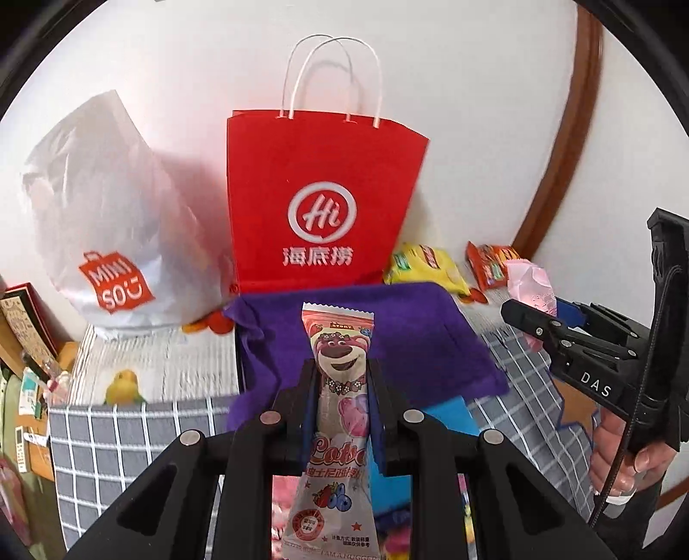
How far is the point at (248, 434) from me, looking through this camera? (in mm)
around 67 millimeters
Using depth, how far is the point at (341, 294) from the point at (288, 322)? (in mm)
around 89 millimeters
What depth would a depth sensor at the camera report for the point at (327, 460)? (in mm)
around 81 millimeters
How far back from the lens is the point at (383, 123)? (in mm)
around 319 millimeters
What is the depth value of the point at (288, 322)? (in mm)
around 374 millimeters
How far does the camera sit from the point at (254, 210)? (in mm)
around 284 millimeters
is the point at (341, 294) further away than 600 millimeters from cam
no
